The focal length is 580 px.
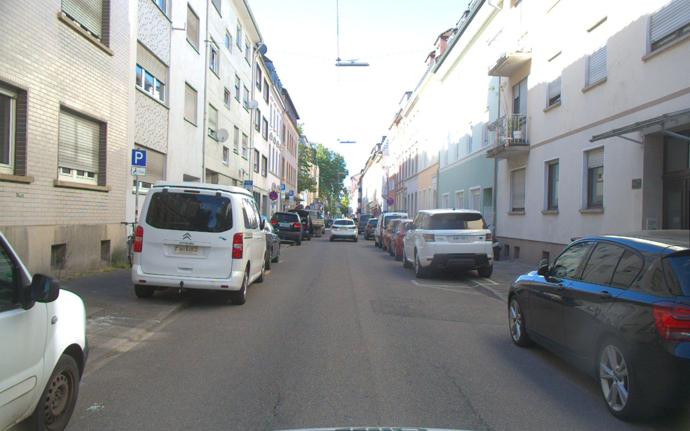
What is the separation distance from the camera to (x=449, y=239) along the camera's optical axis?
47.1ft

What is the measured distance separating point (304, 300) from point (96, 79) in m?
7.02

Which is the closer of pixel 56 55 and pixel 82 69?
pixel 56 55

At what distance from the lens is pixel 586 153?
583 inches

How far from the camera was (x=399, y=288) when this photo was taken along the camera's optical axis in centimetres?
1228

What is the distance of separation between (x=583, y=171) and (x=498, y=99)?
28.4ft

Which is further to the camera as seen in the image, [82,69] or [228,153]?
[228,153]

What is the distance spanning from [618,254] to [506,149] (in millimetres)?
14804

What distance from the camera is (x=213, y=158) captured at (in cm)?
2656

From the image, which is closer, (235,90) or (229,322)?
(229,322)

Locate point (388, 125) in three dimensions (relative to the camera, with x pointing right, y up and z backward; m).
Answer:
(4.47, 9.77, -69.14)

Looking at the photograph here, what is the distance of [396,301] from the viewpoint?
34.5 ft

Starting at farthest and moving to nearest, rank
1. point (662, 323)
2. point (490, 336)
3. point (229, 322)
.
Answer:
1. point (229, 322)
2. point (490, 336)
3. point (662, 323)

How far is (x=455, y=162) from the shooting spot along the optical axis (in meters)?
31.0

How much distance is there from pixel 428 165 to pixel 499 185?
17.7 meters

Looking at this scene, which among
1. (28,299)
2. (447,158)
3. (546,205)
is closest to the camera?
(28,299)

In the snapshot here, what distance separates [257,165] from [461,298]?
3182 cm

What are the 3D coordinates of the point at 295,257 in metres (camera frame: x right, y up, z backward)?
(-2.06, -1.61, -21.56)

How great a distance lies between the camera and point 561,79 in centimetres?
1657

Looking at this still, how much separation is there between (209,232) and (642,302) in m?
6.81

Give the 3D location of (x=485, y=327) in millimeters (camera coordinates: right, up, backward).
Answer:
(1956, -1593, -8399)

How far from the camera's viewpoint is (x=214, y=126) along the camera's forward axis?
26955 millimetres

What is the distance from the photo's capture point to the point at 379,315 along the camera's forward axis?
8857 mm
